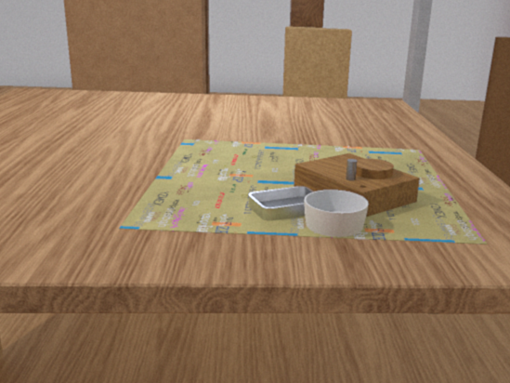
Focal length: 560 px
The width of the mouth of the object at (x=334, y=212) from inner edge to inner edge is 6.5 centimetres.
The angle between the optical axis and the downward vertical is 70 degrees.
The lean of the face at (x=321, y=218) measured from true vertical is 5 degrees.
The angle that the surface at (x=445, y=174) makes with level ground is 0 degrees.
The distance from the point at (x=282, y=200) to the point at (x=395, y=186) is 13.1 centimetres.
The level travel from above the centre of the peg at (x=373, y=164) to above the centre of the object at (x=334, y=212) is 10.4 centimetres.
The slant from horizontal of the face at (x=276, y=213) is 89 degrees.
